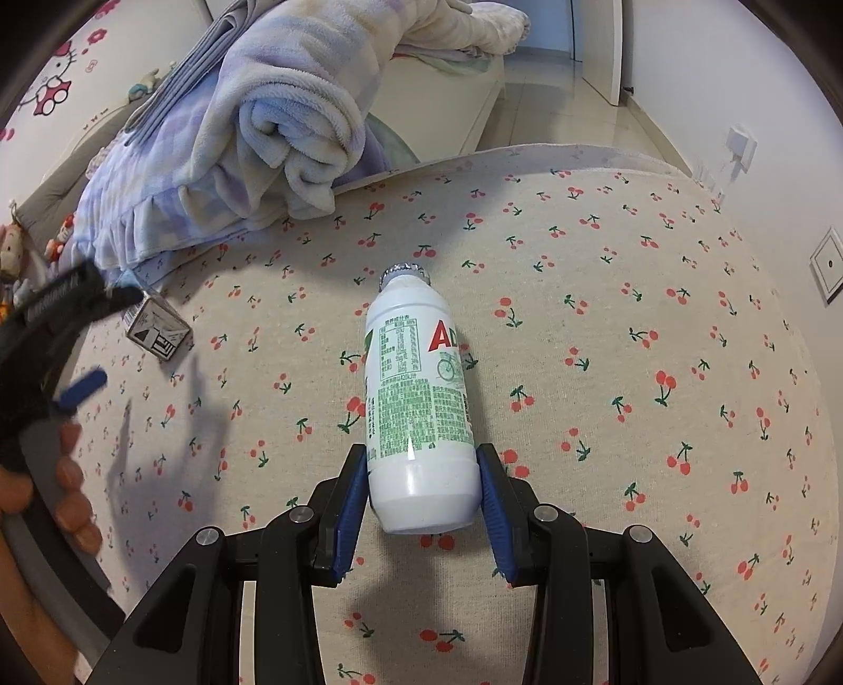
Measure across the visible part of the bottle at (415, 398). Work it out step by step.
Actual span ≈ 3.6 cm
Edges: (366, 402), (466, 395)
Apparent span = √((466 − 366)² + (402 − 395)²) = 100 px
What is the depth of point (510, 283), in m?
0.168
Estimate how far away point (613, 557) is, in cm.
6.2
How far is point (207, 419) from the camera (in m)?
0.167
